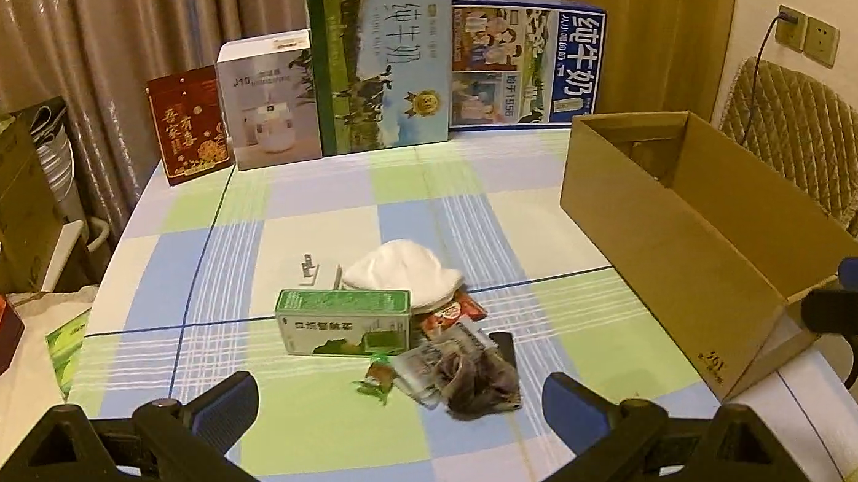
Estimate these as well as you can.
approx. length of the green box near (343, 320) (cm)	11.2
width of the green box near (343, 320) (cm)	5.9
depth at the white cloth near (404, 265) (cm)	43.1
